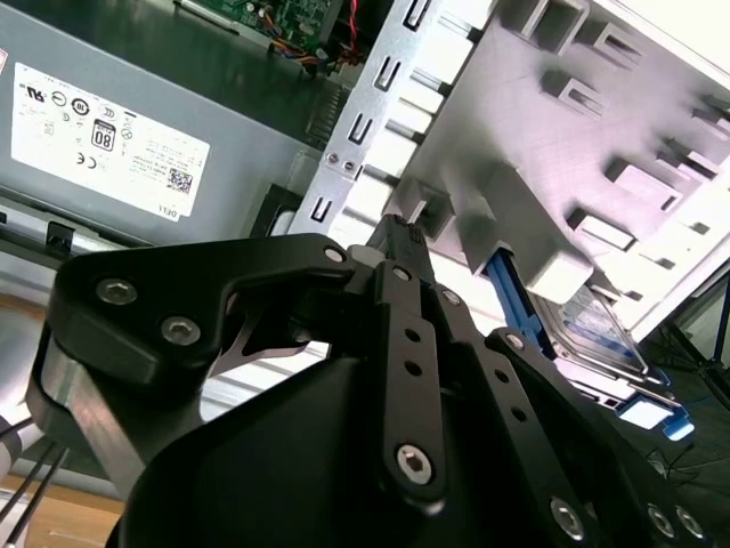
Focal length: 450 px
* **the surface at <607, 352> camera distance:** 11.4 inches
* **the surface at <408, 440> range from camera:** 2.7 inches
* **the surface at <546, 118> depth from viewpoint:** 13.1 inches
